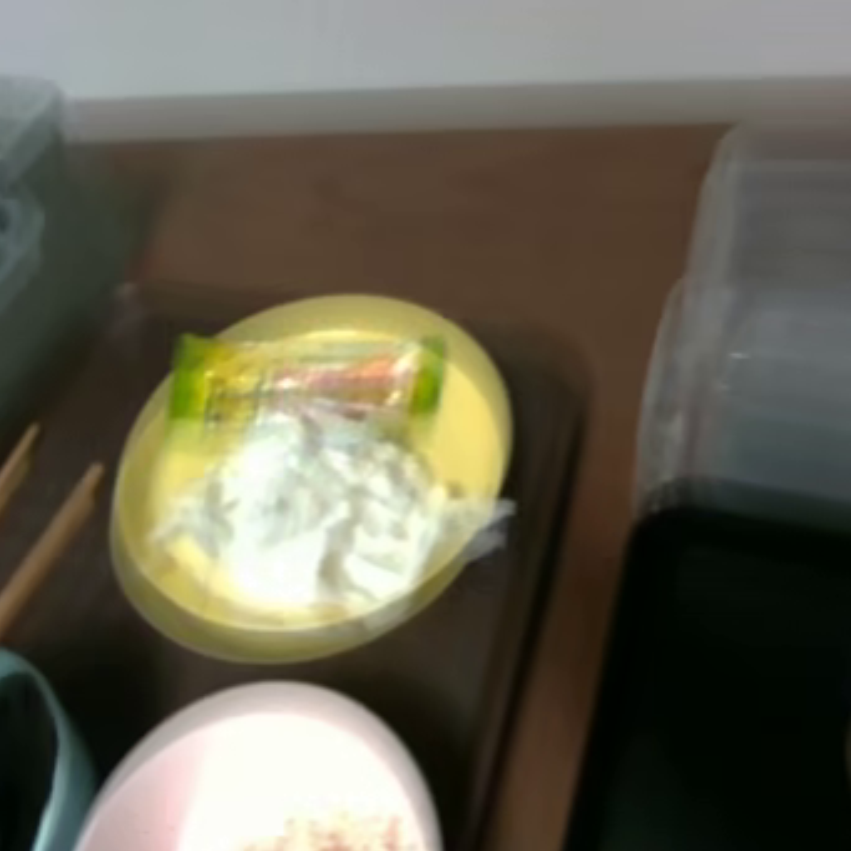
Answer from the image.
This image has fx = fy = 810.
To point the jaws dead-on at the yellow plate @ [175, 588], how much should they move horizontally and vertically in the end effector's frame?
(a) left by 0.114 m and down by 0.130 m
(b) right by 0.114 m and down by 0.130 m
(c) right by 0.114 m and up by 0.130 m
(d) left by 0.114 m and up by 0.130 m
a
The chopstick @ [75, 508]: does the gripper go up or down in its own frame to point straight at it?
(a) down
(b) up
a
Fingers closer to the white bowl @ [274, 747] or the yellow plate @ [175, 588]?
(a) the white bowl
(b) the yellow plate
a
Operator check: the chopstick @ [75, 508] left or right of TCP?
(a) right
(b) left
b
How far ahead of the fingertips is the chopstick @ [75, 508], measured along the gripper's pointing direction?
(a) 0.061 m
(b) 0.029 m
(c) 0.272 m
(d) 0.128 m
c
